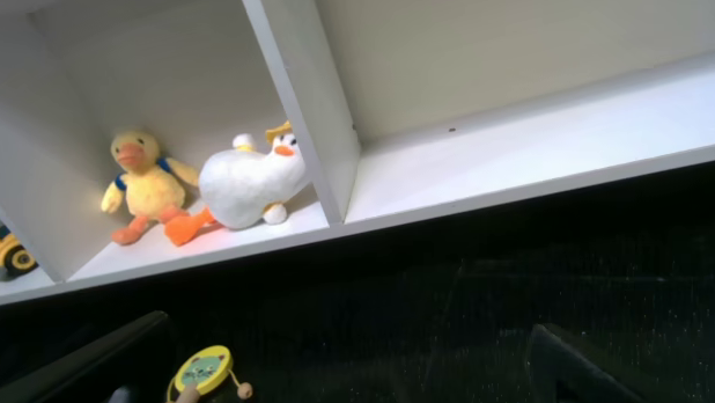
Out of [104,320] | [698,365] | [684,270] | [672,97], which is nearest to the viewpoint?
[698,365]

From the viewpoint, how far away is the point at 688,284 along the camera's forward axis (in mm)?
271

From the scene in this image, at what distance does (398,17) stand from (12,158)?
44.1 cm

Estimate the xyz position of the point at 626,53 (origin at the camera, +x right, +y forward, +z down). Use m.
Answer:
(0.312, 0.436, -0.171)

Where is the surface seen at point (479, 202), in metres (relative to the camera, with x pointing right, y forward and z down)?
(0.103, 0.317, 0.001)

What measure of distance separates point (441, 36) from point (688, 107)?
0.25 m

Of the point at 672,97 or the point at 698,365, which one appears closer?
the point at 698,365

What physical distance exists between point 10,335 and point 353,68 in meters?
0.56

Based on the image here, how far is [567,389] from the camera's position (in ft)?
0.26

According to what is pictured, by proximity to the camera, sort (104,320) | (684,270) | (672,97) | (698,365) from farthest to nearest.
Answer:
(104,320) → (672,97) → (684,270) → (698,365)

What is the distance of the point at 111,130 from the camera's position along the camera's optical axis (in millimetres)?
507

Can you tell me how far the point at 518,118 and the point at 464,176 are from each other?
13.4 cm

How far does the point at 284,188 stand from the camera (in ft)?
1.23

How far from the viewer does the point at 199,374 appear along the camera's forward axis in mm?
321

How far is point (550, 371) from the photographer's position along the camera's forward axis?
3.34 inches

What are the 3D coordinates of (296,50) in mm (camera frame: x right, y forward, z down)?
(-53, 332, -132)

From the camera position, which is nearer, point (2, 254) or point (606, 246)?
point (606, 246)

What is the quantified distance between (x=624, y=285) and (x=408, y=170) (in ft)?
0.69

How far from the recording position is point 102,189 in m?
0.47

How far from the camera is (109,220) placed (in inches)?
18.62

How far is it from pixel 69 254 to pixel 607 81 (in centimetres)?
65.1

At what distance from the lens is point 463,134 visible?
434 millimetres

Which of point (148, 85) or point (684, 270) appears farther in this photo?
point (148, 85)
